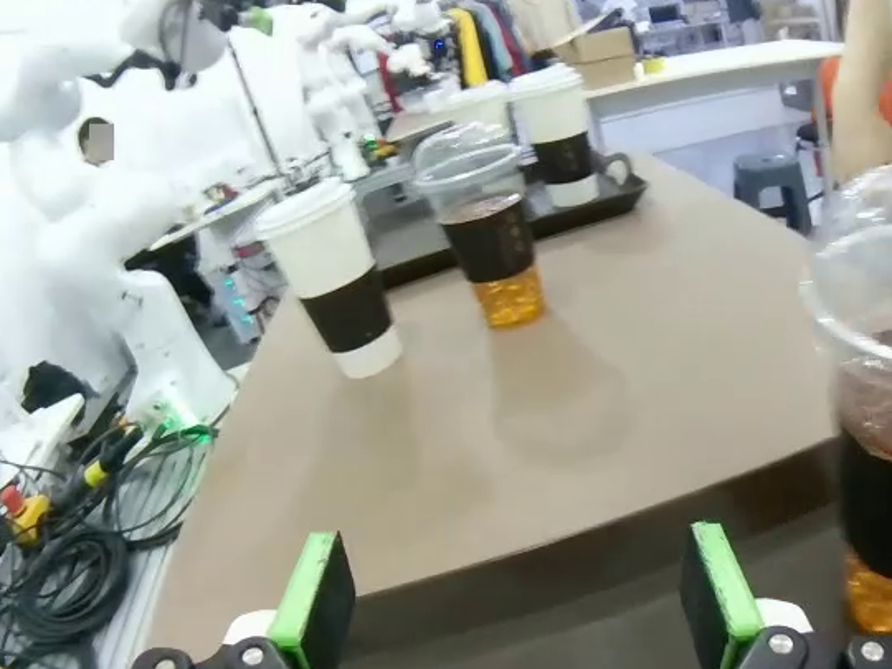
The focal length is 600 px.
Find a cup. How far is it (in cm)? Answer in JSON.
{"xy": [311, 230], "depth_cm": 44.8}
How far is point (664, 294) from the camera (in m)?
0.50
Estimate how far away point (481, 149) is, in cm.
44.6
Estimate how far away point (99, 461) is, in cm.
70.7
